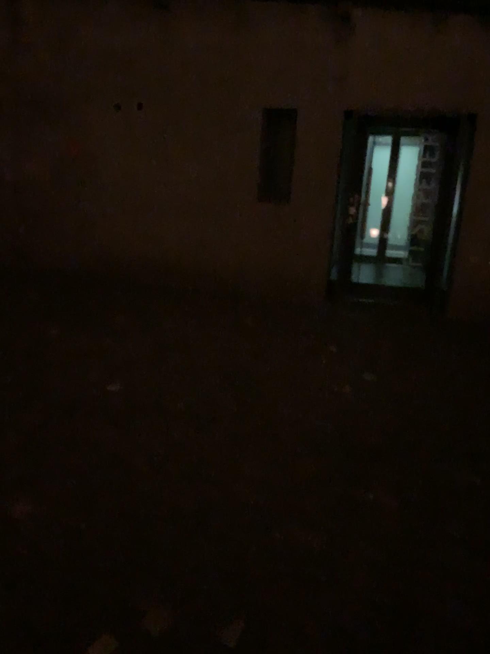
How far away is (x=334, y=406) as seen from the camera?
3.32 meters

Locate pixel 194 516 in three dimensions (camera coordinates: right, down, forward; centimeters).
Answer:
(-21, 81, 226)

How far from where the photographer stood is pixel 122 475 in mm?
2518

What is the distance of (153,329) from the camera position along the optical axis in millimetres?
4477

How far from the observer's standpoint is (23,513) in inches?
87.9

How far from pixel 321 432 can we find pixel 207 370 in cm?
105

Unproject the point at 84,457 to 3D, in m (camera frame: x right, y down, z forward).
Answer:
(-0.77, 0.66, 2.65)

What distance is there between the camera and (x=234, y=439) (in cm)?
288

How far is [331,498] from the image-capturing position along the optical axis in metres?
2.42

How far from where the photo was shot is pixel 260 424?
3.06 m

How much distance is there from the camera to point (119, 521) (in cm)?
221

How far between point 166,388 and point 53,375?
745 mm

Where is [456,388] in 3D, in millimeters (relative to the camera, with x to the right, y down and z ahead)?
(1417, 456, 3652)

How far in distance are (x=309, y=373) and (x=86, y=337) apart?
173 cm

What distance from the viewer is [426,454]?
9.20ft
